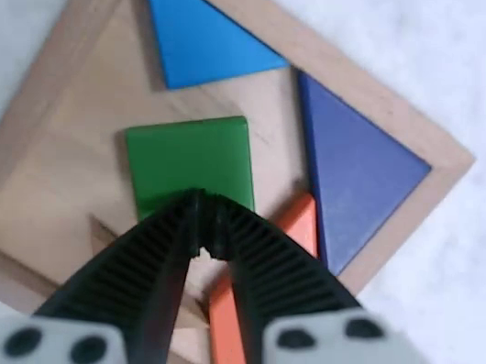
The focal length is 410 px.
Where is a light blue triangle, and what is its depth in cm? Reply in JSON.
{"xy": [200, 34], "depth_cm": 10.9}
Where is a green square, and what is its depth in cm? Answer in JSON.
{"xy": [191, 162], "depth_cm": 11.8}
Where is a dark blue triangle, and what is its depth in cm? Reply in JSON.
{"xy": [355, 166], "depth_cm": 11.8}
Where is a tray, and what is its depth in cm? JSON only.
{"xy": [62, 135], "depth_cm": 12.2}
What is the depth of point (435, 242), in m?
0.134
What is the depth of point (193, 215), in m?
0.114
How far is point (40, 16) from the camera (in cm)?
11.5
